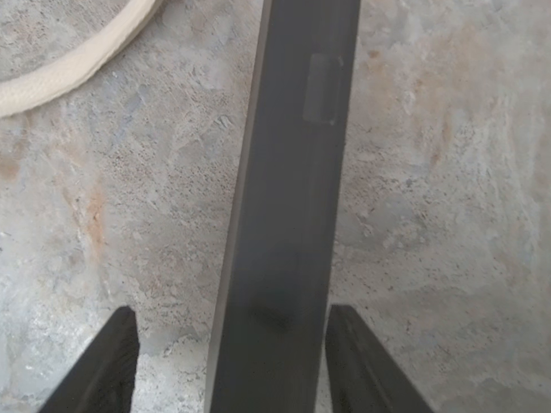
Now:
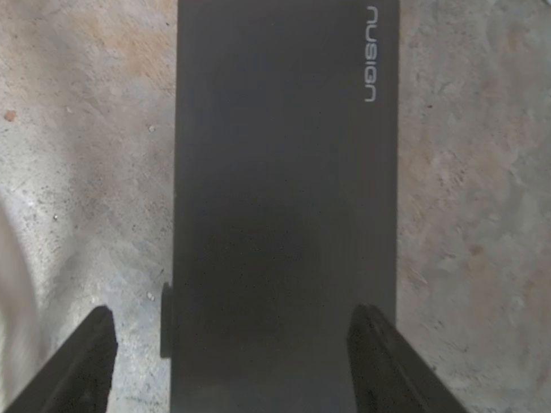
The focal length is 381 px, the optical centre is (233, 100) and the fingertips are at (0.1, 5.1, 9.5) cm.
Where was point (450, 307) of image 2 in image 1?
[355, 96]
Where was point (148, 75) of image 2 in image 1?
out of view
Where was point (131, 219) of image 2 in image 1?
[100, 16]
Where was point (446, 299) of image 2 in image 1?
[351, 90]
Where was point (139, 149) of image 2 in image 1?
out of view
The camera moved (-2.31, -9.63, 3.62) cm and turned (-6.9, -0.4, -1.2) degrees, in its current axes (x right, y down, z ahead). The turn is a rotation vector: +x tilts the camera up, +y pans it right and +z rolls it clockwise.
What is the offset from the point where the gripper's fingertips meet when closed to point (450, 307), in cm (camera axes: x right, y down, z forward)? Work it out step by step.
Match in image 1: (355, 96)
Lens distortion: small
Without the rotation = (355, 96) rotated by (6.9, 0.4, 1.2) degrees = (359, 52)
Parallax in y = 52 − 307 = -255 px
Pixels from centre = 52 − 100 = -48 px
Depth = (focal length × move down − pixels from centre × move ahead) ÷ parallax = (381 × (-9.63) − (-48) × 3.62) ÷ (-255) = (-3669.03 − (-173.76)) ÷ (-255) = -3495.27 ÷ (-255) = 13.7 cm
Right of the camera ≈ 7.8 cm
Down from the camera ≈ 6.9 cm
Offset = (right, down, depth) − fingertips = (7.8, 6.9, 13.7) − (0.1, 5.1, 9.5) = (7.7, 1.8, 4.2) cm
Would the fingertips close on that exact spot? no
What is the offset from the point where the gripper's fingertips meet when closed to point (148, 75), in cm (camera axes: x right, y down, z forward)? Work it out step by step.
Match in image 1: out of view, so can't triangulate
Depth ≈ 13.5 cm
Right of the camera = (x − centre x) × depth ÷ focal length = (148 − 233) × 13.5 ÷ 381 = -3.0 cm
Down from the camera = (y − centre y) × depth ÷ focal length = (75 − 100) × 13.5 ÷ 381 = -0.9 cm
Offset = (right, down, depth) − fingertips = (-3.0, -0.9, 13.5) − (0.1, 5.1, 9.5) = (-3.1, -6.0, 4.0) cm
Would the fingertips close on that exact spot? no
